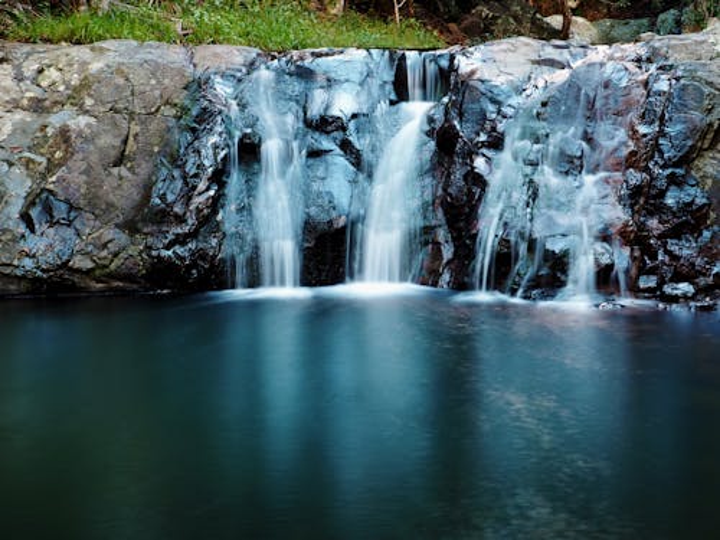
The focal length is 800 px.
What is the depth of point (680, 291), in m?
8.805
